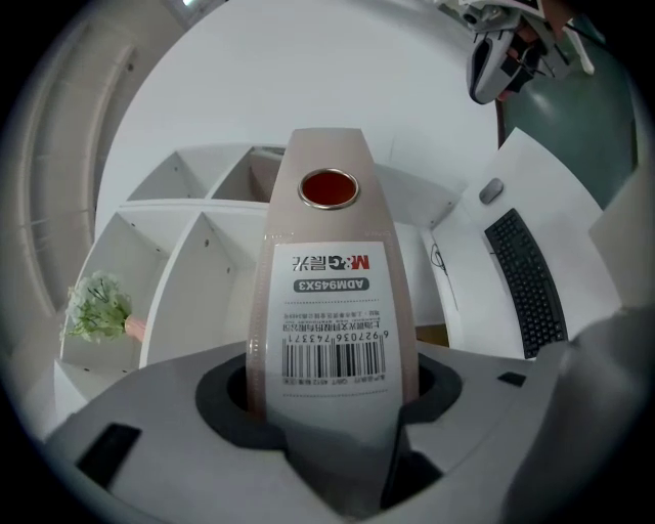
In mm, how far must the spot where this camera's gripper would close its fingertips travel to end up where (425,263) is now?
773

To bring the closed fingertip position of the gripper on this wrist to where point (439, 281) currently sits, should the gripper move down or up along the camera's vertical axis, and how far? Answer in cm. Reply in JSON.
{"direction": "down", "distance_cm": 3.9}

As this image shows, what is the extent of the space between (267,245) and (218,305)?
1.175 feet

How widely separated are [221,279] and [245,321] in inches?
4.95

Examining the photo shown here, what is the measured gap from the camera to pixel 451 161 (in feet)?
1.563

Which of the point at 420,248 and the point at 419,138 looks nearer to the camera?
the point at 419,138

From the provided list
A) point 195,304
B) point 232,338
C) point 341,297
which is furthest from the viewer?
point 232,338

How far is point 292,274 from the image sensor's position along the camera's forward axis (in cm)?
7.2

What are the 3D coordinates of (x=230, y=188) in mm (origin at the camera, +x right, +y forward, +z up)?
(-241, 322, 173)

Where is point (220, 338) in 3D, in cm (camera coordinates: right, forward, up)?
(-27.8, 32.2, -20.2)

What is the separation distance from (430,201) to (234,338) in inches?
32.62

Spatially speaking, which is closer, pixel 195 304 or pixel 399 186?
pixel 195 304

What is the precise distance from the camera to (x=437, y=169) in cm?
50.9

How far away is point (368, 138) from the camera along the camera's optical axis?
0.424 metres

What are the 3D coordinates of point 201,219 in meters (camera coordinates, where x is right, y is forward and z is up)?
(-0.242, 0.238, 0.076)

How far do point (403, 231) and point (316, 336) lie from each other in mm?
750

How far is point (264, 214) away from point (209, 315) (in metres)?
0.256

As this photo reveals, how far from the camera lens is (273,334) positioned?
62 mm

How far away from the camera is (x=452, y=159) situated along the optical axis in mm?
470

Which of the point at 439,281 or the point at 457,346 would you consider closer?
the point at 457,346

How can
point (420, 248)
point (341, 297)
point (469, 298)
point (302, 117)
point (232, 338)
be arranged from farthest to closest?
point (420, 248), point (469, 298), point (302, 117), point (232, 338), point (341, 297)

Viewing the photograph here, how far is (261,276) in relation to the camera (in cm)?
7.3

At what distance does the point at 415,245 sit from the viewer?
0.698 m

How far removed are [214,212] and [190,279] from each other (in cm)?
13.1

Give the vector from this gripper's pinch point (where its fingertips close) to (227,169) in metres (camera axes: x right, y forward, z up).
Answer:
(-0.254, 0.194, 0.272)

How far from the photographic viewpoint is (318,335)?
0.204 ft

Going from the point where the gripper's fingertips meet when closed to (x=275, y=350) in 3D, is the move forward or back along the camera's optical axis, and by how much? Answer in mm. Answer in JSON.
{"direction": "back", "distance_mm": 50}
